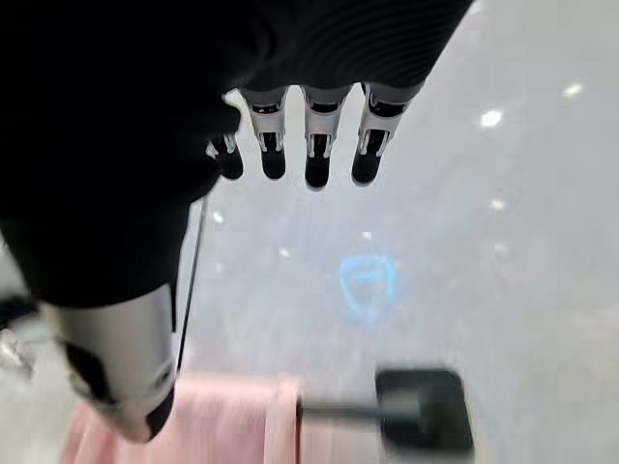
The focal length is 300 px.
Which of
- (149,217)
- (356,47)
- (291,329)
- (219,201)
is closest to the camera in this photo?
(149,217)

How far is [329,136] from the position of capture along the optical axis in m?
0.170

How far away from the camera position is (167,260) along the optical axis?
0.065m

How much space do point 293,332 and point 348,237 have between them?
0.128 meters

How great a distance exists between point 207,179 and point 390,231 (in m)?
0.298

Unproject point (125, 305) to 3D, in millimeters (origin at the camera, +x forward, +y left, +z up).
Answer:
(61, 34, -12)

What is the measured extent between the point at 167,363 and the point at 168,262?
0.099ft

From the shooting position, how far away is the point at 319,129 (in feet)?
0.543

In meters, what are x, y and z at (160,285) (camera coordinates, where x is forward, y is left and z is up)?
(0.066, 0.029, -0.008)

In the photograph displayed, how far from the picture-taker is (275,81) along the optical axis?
94 mm

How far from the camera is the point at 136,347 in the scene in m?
0.068

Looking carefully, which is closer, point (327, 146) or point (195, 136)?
point (195, 136)

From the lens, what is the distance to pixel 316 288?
1.173ft

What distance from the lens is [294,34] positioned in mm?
69

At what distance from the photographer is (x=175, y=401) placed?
355mm

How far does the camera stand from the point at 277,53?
6.9cm

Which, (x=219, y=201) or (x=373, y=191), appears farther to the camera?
(x=219, y=201)

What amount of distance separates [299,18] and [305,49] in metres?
0.011

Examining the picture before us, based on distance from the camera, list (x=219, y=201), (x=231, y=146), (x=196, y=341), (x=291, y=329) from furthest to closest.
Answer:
(x=219, y=201) → (x=196, y=341) → (x=291, y=329) → (x=231, y=146)

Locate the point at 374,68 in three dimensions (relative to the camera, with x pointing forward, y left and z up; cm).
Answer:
(8.6, -2.3, 5.0)

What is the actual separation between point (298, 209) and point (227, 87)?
0.363 meters

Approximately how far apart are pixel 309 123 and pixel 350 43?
0.304 feet

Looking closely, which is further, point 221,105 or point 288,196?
point 288,196
